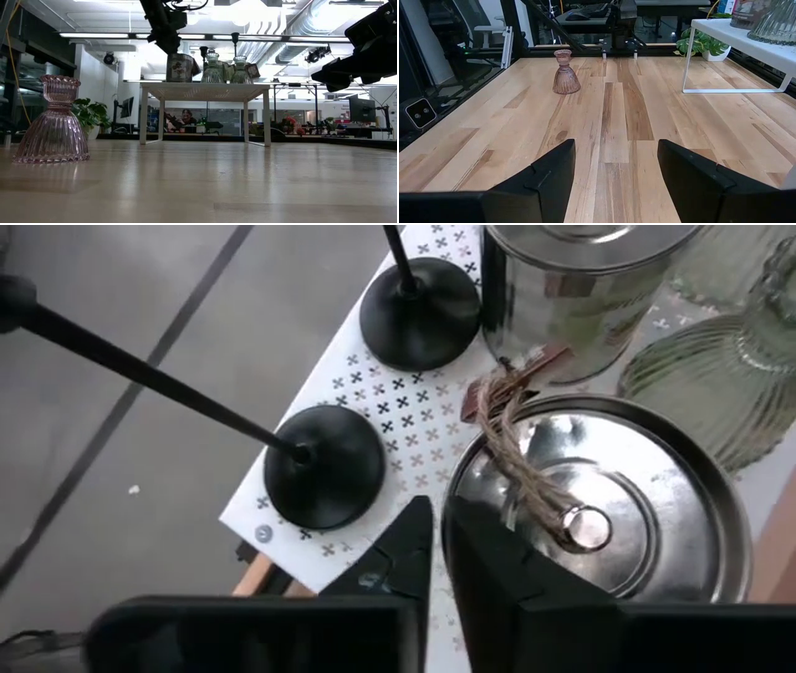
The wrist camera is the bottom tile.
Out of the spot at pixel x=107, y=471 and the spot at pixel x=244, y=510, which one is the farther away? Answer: the spot at pixel x=107, y=471
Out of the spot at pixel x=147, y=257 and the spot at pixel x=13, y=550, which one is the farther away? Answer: the spot at pixel x=147, y=257
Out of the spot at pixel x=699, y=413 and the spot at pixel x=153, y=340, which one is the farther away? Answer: the spot at pixel x=153, y=340
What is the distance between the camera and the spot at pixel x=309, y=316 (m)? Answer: about 1.44 metres
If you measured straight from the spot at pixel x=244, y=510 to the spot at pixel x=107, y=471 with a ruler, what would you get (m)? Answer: about 1.54 metres
